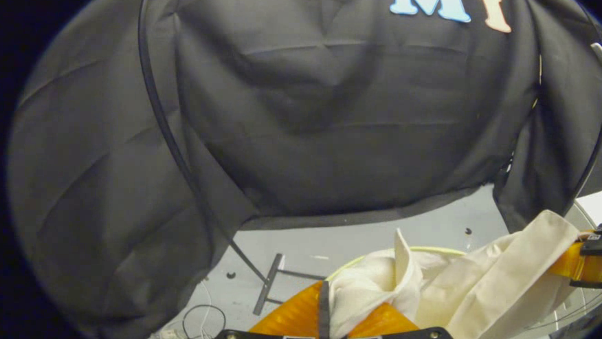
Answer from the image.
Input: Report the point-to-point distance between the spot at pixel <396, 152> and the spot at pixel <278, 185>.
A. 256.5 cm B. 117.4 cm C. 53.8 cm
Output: C
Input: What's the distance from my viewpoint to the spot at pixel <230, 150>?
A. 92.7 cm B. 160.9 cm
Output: A
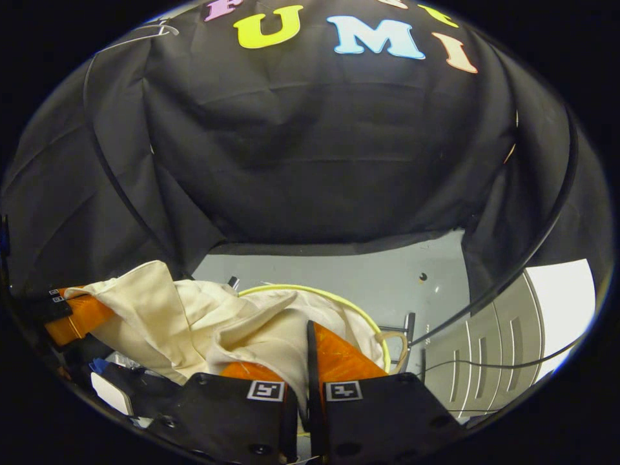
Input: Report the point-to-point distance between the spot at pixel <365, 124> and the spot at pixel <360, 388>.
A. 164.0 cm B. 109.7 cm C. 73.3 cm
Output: C
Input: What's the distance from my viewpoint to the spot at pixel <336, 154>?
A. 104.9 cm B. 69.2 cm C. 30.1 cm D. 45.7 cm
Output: B
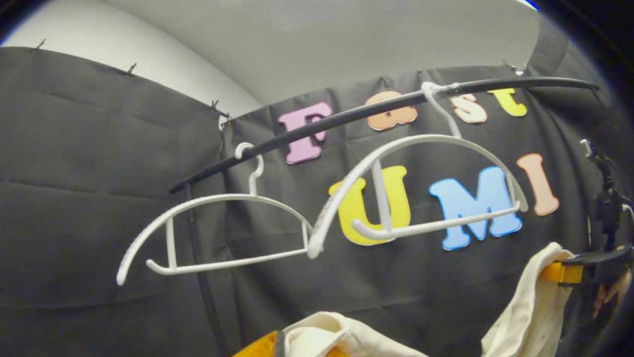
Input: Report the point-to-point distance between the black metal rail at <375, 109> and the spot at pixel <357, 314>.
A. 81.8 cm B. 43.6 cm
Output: A
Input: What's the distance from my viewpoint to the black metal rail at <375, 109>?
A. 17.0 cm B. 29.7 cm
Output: B
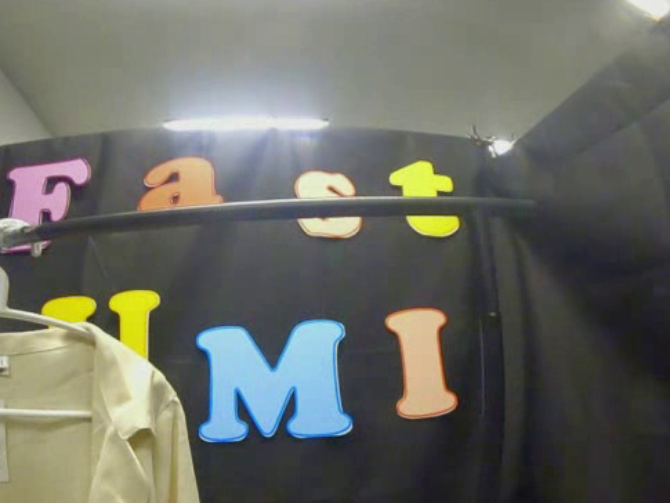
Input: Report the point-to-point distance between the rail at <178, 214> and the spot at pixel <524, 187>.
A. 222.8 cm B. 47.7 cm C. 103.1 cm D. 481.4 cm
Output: C
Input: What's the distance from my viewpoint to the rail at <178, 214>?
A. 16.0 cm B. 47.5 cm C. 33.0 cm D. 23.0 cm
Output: C
